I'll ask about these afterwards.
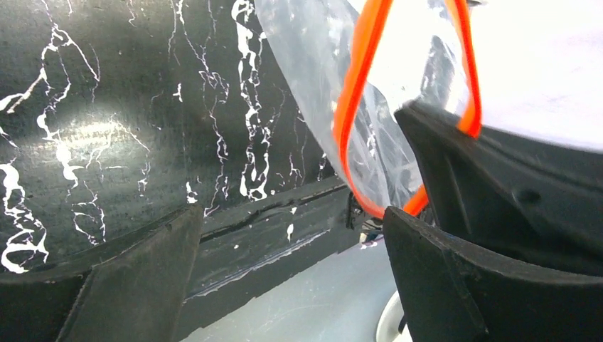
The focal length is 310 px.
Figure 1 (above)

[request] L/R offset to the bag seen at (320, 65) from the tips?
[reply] 3.1 cm to the right
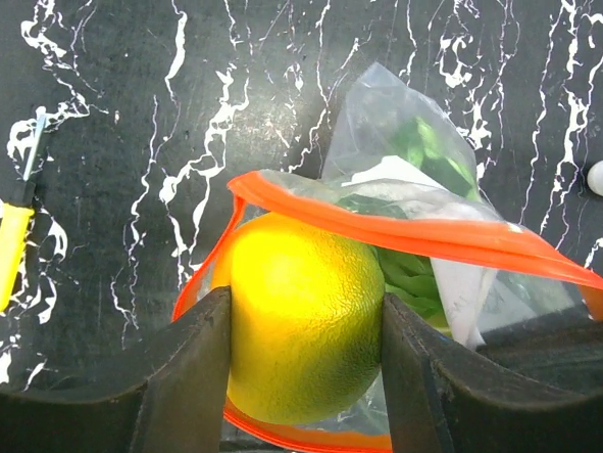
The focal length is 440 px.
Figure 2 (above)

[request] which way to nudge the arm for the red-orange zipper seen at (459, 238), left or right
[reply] right
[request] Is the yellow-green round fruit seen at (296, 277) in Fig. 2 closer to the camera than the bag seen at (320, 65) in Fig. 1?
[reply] yes
